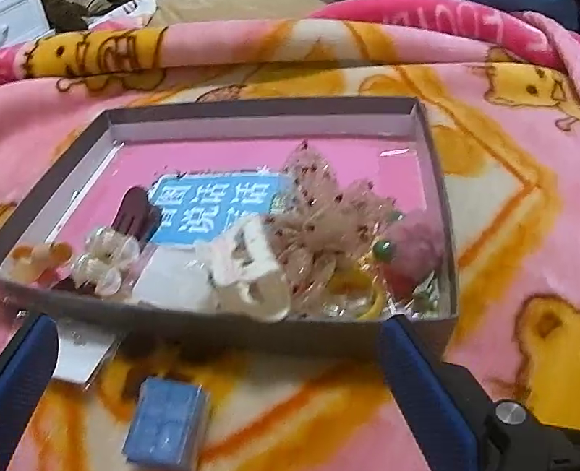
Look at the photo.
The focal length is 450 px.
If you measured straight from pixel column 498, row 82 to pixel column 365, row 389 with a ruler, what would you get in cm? 35.9 cm
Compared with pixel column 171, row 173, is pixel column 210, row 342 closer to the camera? Yes
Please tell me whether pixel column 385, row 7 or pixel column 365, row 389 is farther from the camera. Pixel column 385, row 7
